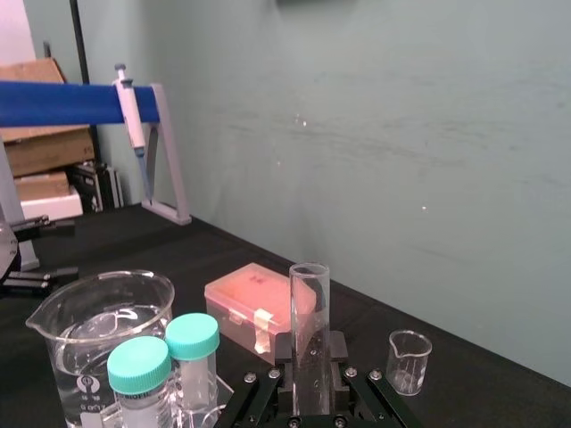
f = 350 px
[INFO] tube position in the image: [310, 311]
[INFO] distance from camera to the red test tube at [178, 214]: Not in frame.
